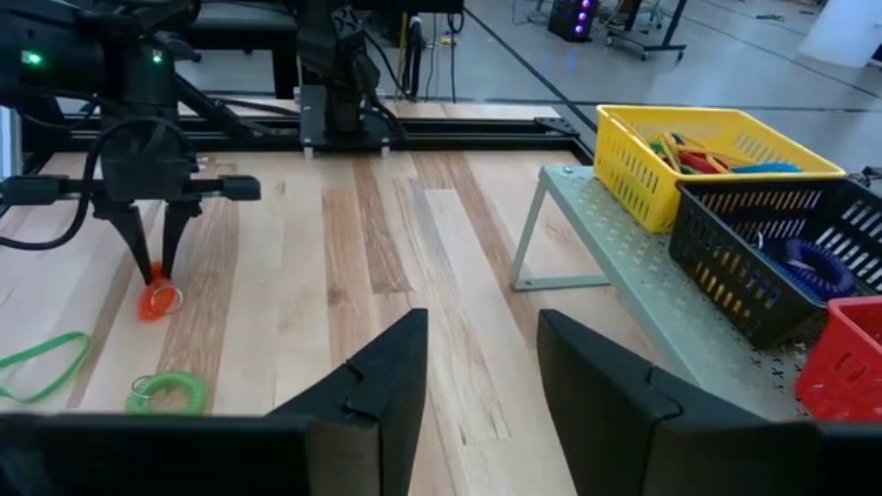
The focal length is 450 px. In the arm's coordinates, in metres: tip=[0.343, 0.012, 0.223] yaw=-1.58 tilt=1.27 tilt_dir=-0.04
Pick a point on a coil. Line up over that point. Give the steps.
Coil: pixel (159, 298)
Spot straight below the gripper: below the image
Offset right in the image ≈ -0.241 m
Offset up in the image ≈ 0.214 m
Image right, in the arm's axes = (cos(yaw), sin(yaw)) = (cos(-1.58), sin(-1.58)) = (-0.009, -1.000)
Image up, in the arm's axes = (-sin(yaw), cos(yaw)) = (1.000, -0.009)
Move = offset right * image right + offset up * image up = -0.241 * (-0.009, -1.000) + 0.214 * (1.000, -0.009) = (0.216, 0.239) m
Goal = tip + move = (0.343, 0.012) + (0.216, 0.239) = (0.559, 0.251) m
Length of the move = sqrt(0.216^2 + 0.239^2) = 0.322 m
Lined up before the move (within 0.02 m)? 0.322 >= 0.02, so no
